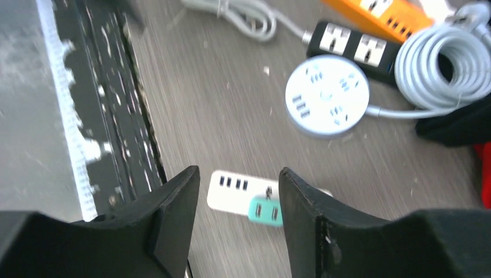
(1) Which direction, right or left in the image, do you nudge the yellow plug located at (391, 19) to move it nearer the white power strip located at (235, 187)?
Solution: Left
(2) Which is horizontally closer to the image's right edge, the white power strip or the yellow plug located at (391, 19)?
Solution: The yellow plug
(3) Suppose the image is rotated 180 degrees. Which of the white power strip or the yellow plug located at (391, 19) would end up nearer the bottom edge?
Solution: The yellow plug
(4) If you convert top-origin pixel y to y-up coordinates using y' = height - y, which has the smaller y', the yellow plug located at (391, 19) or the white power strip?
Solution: The white power strip
